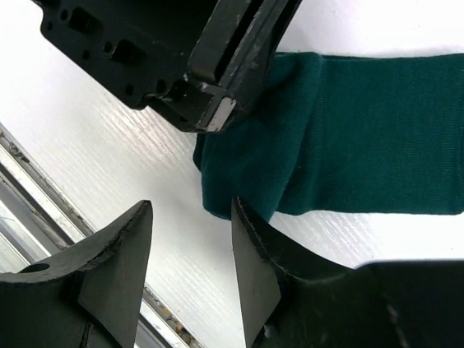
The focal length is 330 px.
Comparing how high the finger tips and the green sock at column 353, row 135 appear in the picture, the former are lower.
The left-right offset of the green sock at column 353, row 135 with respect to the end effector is 9 cm to the right.
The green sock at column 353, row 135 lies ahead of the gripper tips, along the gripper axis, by 4 cm.
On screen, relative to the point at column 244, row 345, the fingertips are higher.
